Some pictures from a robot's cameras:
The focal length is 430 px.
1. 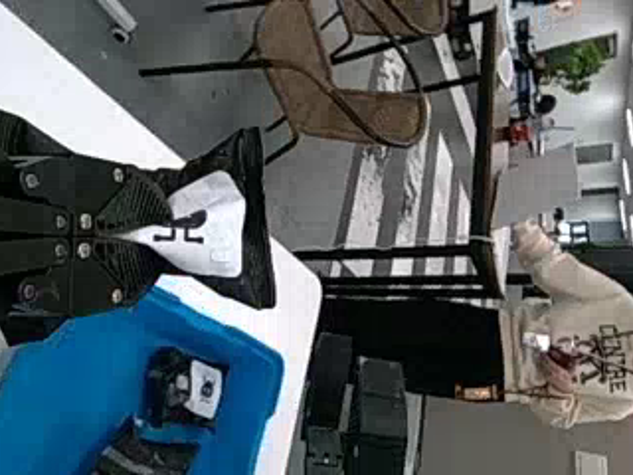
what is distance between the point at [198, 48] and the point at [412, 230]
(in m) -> 2.39
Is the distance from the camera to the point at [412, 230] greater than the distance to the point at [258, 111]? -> yep
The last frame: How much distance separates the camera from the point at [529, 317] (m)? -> 1.63
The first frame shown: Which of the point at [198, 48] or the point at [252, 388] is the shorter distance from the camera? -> point at [252, 388]
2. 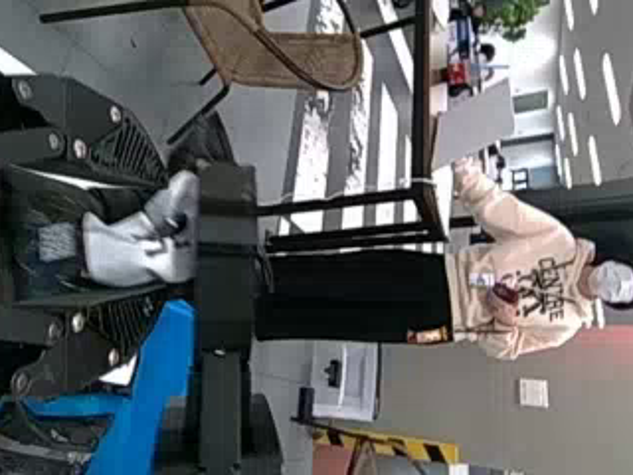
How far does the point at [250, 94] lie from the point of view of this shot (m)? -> 2.20
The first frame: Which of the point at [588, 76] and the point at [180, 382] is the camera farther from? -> point at [588, 76]
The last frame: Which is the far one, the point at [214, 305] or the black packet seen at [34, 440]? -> black packet seen at [34, 440]
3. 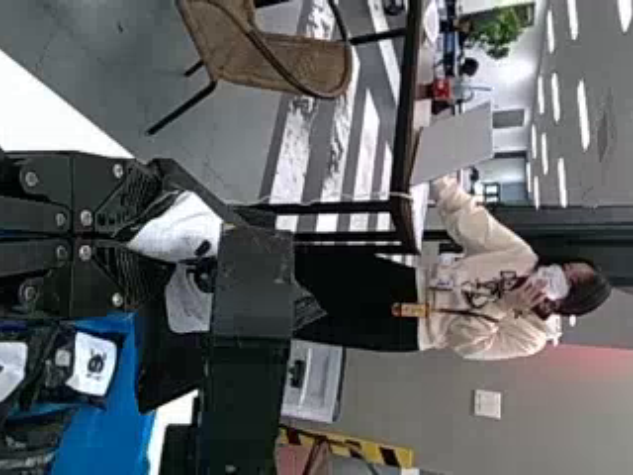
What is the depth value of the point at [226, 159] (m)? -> 2.08
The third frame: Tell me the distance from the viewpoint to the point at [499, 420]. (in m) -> 2.05
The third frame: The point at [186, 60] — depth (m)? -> 1.81
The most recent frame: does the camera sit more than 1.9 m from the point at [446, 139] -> nope
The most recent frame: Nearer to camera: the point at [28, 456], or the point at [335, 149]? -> point at [28, 456]
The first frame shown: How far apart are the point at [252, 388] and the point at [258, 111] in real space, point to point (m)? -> 1.57
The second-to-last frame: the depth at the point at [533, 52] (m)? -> 8.69
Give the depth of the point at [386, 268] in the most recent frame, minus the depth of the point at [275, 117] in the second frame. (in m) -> -0.65
